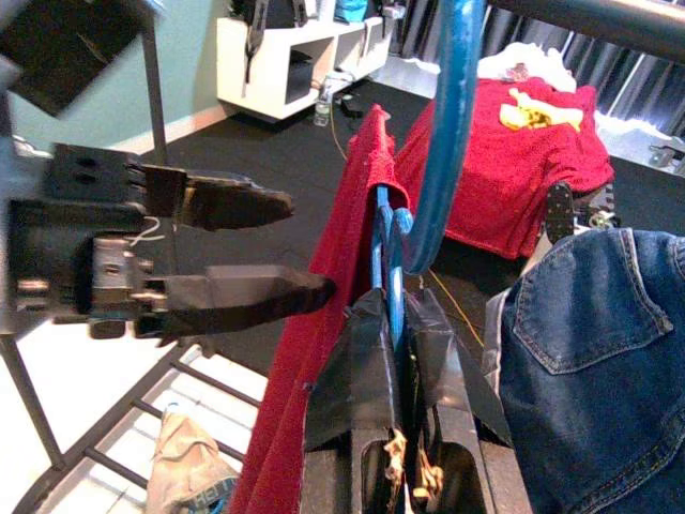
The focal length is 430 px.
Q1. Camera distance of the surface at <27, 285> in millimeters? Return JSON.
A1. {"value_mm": 134}

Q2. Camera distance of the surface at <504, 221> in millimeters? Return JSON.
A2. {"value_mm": 1207}

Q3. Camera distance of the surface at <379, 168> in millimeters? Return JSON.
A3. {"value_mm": 138}

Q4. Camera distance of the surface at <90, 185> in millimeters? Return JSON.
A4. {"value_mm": 150}

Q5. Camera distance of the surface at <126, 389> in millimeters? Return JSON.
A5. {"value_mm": 953}

